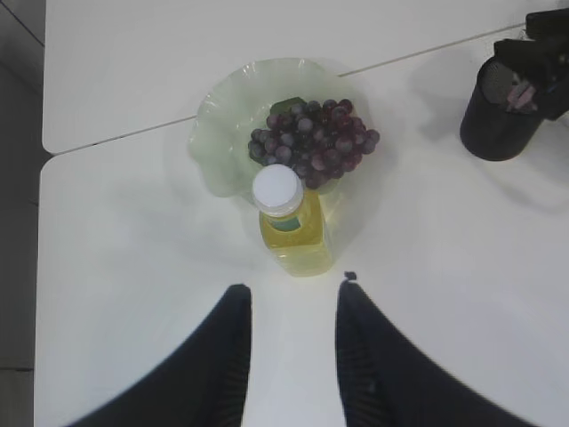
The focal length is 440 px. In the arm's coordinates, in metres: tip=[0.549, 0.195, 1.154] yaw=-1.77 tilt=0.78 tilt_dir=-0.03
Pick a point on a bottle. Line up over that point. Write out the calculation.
Bottle: pixel (291, 217)
Where the gripper would land: (348, 371)
Offset right in the image ≈ -0.036 m
Offset up in the image ≈ 0.116 m
Image right, in the arm's axes = (cos(yaw), sin(yaw)) = (cos(-1.77), sin(-1.77)) = (-0.198, -0.980)
Image up, in the arm's axes = (-sin(yaw), cos(yaw)) = (0.980, -0.198)
Move = offset right · image right + offset up · image up = -0.036 · (-0.198, -0.980) + 0.116 · (0.980, -0.198) = (0.121, 0.012) m
Target = tip + move = (0.549, 0.195) + (0.121, 0.012) = (0.670, 0.207) m
Distance to move = √(0.121² + 0.012²) = 0.122 m
Lined up before the move (within 0.02 m)? 0.122 ≥ 0.02, so no
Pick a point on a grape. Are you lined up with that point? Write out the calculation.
Grape: pixel (305, 124)
Where the gripper would land: (348, 371)
Offset right in the image ≈ -0.034 m
Offset up in the image ≈ 0.268 m
Image right, in the arm's axes = (cos(yaw), sin(yaw)) = (cos(-1.77), sin(-1.77)) = (-0.198, -0.980)
Image up, in the arm's axes = (-sin(yaw), cos(yaw)) = (0.980, -0.198)
Move = offset right · image right + offset up · image up = -0.034 · (-0.198, -0.980) + 0.268 · (0.980, -0.198) = (0.269, -0.020) m
Target = tip + move = (0.549, 0.195) + (0.269, -0.020) = (0.818, 0.175) m
Distance to move = √(0.269² + (-0.020)²) = 0.270 m
Lined up (within 0.02 m)? 0.270 ≥ 0.02, so no
